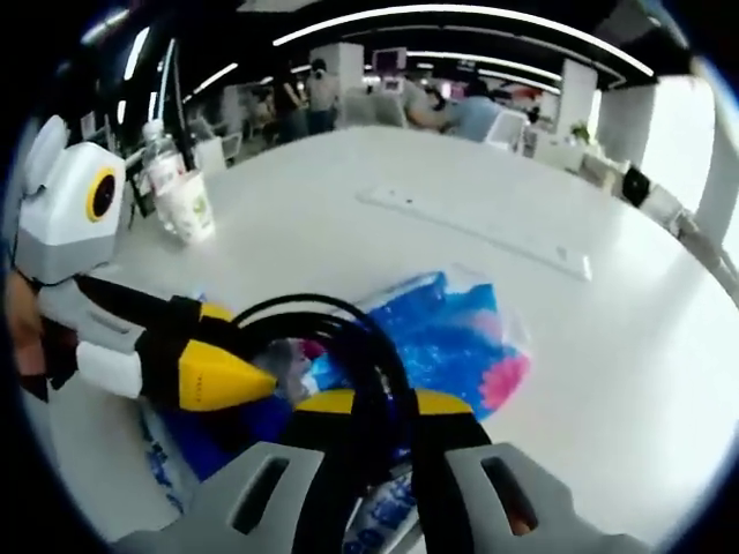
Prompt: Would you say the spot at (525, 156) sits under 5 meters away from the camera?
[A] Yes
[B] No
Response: A

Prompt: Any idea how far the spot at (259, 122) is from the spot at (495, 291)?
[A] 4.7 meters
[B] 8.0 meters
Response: A

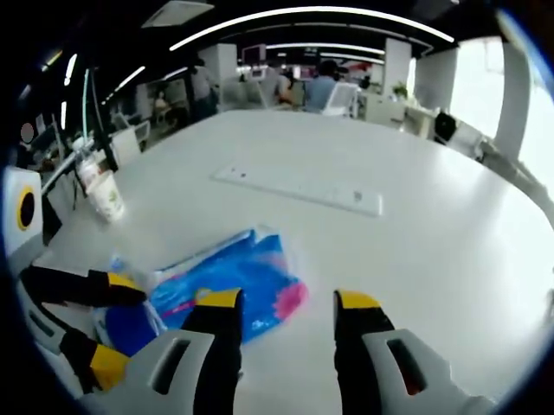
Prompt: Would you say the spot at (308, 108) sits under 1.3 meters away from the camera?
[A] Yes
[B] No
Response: B

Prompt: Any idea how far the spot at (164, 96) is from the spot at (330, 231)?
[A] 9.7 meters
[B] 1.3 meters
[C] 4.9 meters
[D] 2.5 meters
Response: C

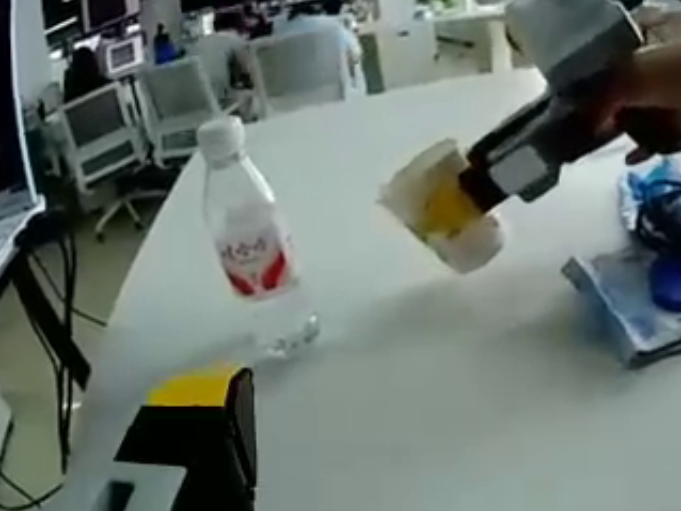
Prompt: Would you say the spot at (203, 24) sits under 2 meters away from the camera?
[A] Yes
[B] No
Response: B

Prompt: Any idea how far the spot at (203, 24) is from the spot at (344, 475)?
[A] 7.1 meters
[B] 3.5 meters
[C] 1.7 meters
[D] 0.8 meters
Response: B

